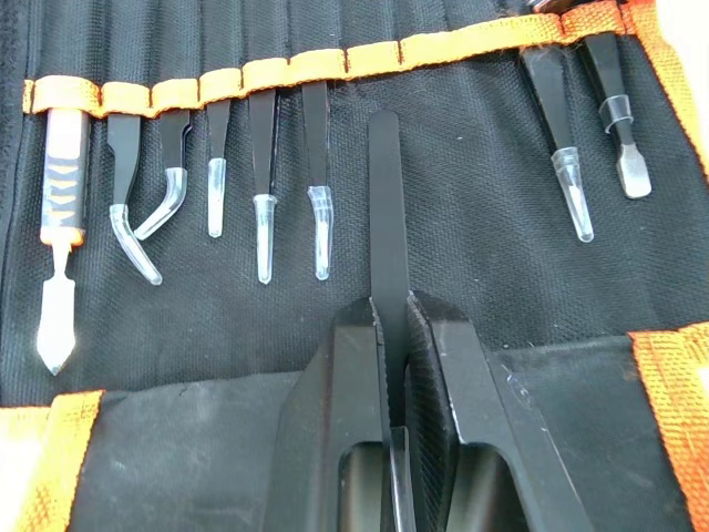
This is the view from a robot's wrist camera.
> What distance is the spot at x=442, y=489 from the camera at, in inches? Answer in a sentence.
Along the camera's viewing axis, the spot at x=442, y=489 is 2.5 inches out.
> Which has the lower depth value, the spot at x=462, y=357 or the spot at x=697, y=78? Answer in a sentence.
Comparing the spot at x=462, y=357 and the spot at x=697, y=78, the smaller distance from the camera belongs to the spot at x=462, y=357.
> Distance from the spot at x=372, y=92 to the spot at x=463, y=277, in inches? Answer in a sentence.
A straight line from the spot at x=463, y=277 to the spot at x=372, y=92 would be 2.4 inches long.
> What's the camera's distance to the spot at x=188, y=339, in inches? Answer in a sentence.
The depth of the spot at x=188, y=339 is 4.5 inches.
